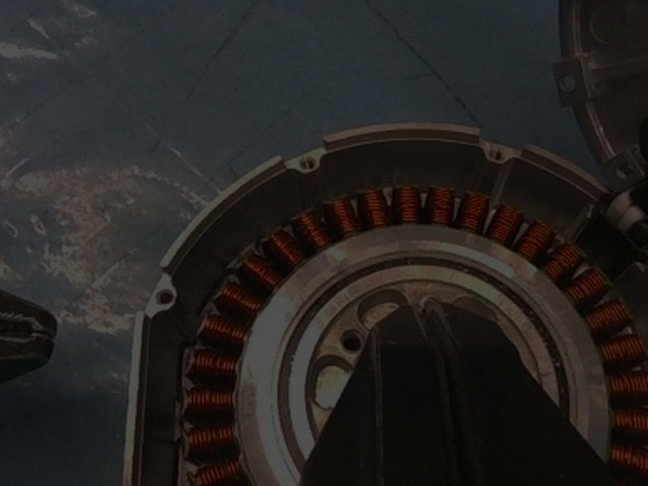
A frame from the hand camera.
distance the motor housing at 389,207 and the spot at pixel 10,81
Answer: They're about 4.2 inches apart.
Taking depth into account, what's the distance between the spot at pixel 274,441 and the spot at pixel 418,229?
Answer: About 1.8 inches.
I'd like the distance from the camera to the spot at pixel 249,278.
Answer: Somewhere near 4.7 inches.
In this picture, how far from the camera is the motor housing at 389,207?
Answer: About 5.0 inches.
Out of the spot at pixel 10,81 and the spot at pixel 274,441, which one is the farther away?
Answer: The spot at pixel 10,81 is deeper.
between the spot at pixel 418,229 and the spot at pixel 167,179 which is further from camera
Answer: It's the spot at pixel 167,179.
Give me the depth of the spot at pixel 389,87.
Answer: Looks like 6.8 inches.
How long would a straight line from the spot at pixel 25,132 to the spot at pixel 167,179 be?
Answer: My estimate is 1.5 inches.
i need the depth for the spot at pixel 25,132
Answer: It's 6.4 inches away.
